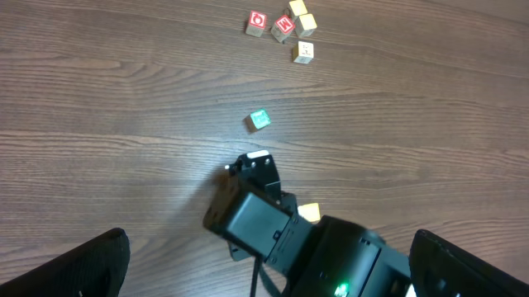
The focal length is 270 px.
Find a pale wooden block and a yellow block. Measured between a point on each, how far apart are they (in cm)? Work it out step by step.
Pale wooden block: pixel (303, 49), depth ≈ 50.4 cm
Yellow block: pixel (309, 209), depth ≈ 46.5 cm
Offset across the image ≈ 29.4 cm
Depth offset = 50.4 − 46.5 = 3.9 cm
Total distance = √(offset across the image² + depth offset²) = √(29.4² + 3.9²) = 29.7 cm
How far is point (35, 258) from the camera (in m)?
0.367
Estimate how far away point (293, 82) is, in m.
0.524
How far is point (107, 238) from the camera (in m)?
0.079
